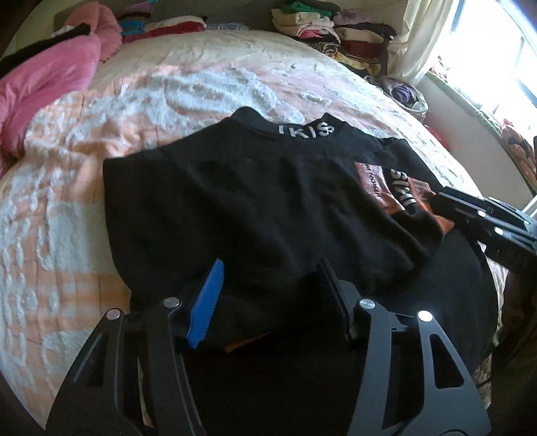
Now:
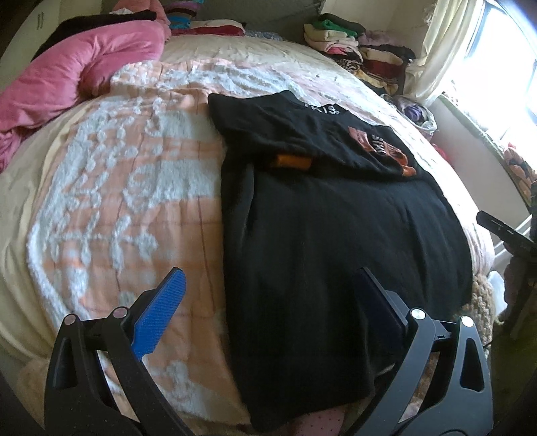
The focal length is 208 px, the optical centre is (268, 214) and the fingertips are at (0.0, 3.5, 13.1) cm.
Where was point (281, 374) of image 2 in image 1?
out of view
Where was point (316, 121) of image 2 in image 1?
[300, 172]
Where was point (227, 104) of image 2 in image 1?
[128, 178]
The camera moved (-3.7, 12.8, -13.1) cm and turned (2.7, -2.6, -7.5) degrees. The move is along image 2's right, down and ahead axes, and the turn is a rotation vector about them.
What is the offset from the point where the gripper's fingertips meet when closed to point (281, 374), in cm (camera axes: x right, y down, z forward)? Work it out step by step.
Same point in image 1: out of view, so can't triangulate
Depth by eye ~ 11.4 cm
Right of the camera ~ 0.9 cm
Down from the camera ~ 11.4 cm
From the fingertips = (right, down, depth) - fingertips = (0.9, 11.4, 11.4) - (0.0, 3.5, 13.1) = (0.9, 7.9, -1.7) cm
Is that point where the fingertips would close? no
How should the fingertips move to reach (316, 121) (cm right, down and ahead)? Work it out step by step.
Same point in image 1: (300, 172)
Lens distortion: too large to triangulate
Depth by eye ~ 30.6 cm
Right of the camera ~ 7.8 cm
Down from the camera ~ -14.9 cm
From the fingertips = (right, down, depth) - fingertips = (7.8, -14.9, 30.6) - (0.0, 3.5, 13.1) = (7.8, -18.4, 17.5) cm
Is that point where the fingertips would close? no
